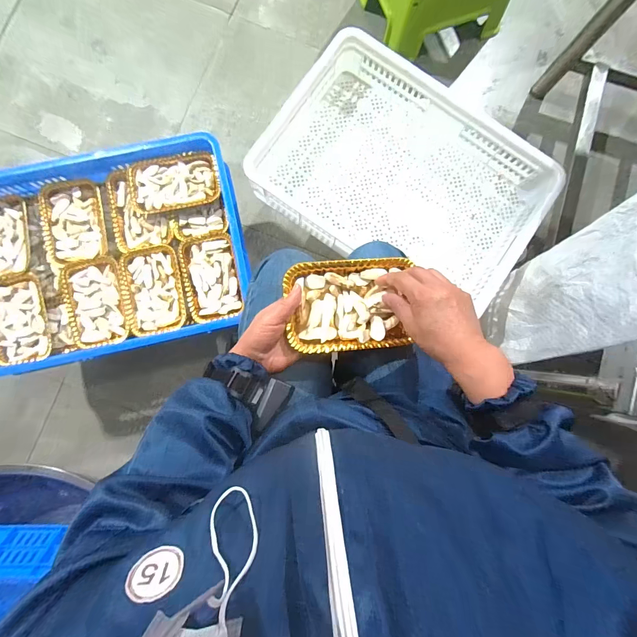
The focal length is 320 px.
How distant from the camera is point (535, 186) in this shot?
731 mm

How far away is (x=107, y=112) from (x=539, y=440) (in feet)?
3.912

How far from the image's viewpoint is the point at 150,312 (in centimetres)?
68.2

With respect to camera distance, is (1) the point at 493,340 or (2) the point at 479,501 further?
(1) the point at 493,340

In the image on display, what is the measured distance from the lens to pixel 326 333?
1.437 ft

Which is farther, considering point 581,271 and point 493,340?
point 493,340

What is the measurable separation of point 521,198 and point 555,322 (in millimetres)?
339

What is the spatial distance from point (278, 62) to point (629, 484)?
1711 millimetres

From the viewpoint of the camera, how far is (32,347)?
26.08 inches

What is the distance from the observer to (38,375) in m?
0.818

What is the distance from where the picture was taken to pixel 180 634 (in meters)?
0.158

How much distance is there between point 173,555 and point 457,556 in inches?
6.64

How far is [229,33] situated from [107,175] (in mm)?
606

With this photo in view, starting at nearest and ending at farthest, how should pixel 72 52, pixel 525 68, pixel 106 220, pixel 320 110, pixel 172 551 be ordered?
pixel 172 551 → pixel 106 220 → pixel 320 110 → pixel 72 52 → pixel 525 68

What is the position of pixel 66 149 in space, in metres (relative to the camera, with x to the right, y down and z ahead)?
(-0.691, -0.463, 0.886)

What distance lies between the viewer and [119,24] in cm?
91.0

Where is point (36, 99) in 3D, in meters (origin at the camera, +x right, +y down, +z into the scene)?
(-0.780, -0.604, 0.895)

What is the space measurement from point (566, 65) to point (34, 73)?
4.692 feet

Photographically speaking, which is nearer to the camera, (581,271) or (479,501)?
(479,501)

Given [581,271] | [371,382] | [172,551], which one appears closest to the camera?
[172,551]

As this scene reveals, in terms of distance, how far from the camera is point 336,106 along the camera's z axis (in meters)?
0.763

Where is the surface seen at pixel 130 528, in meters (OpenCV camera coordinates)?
(-0.164, 0.183, 0.282)

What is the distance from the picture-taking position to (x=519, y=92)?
3.168 feet
